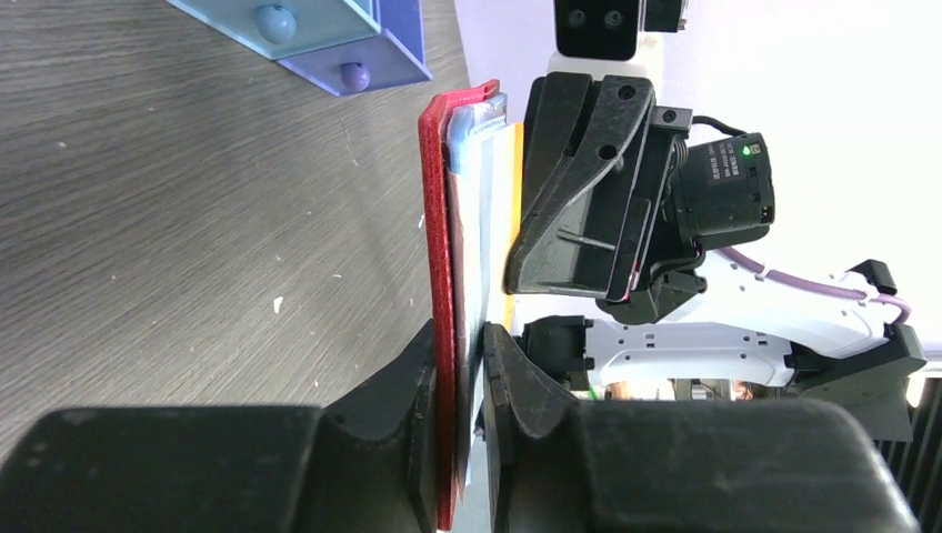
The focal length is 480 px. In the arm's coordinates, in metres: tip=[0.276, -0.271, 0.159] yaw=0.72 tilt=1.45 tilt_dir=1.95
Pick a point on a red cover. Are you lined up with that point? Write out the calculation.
Red cover: at (437, 116)
Spot straight below the gripper: (126, 351)
Offset right in the image: about -0.064 m (measured in the arm's xy plane; from this camera angle, the point appears right of the landing spot)
Offset up in the image: about 0.027 m
Image right, in the arm's axes = (cos(yaw), sin(yaw)) = (cos(0.72), sin(0.72)) = (0.752, 0.659)
Image up, in the arm's axes = (-sin(yaw), cos(yaw)) = (-0.659, 0.752)
Move = offset right * image right + offset up * image up = -0.064 * (0.752, 0.659) + 0.027 * (-0.659, 0.752) = (-0.066, -0.022) m
Target = tip + move = (0.276, -0.271) + (-0.066, -0.022) = (0.210, -0.293) m
Length of the move = sqrt((-0.066)^2 + (-0.022)^2) = 0.070 m
Lined up (within 0.02 m)? 0.070 >= 0.02, so no
